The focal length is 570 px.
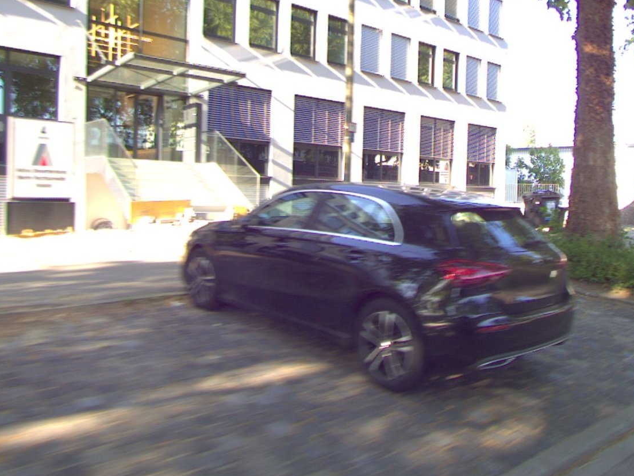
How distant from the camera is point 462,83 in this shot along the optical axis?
27.3 meters

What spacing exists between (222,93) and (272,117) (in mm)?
2161

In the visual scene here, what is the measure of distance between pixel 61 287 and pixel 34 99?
16.1m

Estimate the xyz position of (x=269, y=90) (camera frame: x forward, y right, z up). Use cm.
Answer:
(2059, -173, 516)

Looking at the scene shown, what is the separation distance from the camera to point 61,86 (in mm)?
16047

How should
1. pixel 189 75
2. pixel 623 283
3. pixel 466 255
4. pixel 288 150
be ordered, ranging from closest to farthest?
1. pixel 466 255
2. pixel 623 283
3. pixel 189 75
4. pixel 288 150

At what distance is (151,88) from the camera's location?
17.6 meters

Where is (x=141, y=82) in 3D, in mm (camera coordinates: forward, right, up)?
(17249, -5354, 4571)

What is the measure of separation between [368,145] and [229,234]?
61.3 ft

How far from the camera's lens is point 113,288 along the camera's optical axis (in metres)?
6.36

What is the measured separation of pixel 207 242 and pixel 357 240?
218 cm

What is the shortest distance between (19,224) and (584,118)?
10874mm

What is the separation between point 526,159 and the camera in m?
43.3

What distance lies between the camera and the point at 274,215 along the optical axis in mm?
5443

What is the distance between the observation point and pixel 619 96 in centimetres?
855

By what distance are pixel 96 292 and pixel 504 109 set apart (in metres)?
27.5

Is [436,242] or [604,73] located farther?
[604,73]

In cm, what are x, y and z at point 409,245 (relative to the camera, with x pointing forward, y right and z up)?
(406, 66, -5)

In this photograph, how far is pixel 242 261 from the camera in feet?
18.2

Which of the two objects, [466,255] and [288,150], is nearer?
[466,255]

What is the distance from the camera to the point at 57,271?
7335 mm

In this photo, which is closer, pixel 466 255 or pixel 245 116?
pixel 466 255

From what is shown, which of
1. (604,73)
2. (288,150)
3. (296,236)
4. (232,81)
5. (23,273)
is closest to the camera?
(296,236)
